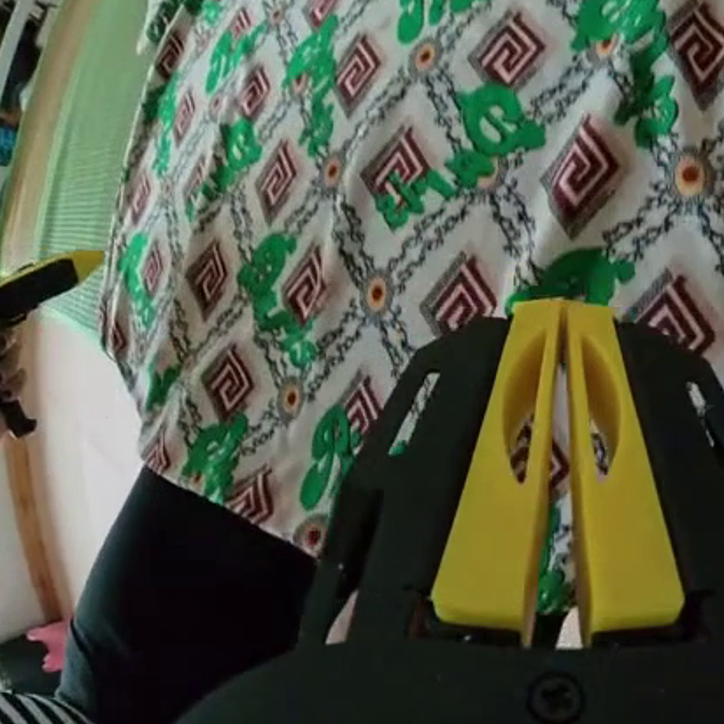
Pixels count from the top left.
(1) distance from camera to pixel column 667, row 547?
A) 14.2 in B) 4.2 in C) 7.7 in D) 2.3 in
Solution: D
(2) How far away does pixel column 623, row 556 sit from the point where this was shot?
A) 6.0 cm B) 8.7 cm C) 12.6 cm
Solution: A
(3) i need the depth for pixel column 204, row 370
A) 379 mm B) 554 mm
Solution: A
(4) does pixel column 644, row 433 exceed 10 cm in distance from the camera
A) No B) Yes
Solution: A
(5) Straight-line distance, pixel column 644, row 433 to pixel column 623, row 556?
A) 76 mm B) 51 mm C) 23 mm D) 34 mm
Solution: C
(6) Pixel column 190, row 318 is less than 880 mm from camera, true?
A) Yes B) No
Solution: A
